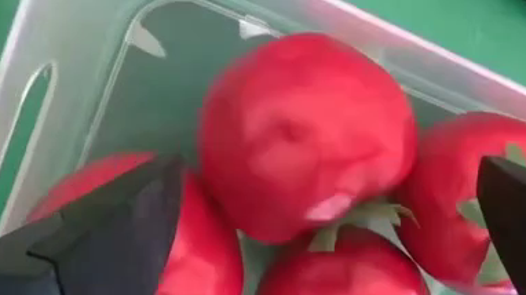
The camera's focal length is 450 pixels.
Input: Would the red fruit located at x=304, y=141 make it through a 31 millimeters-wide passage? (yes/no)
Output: No.
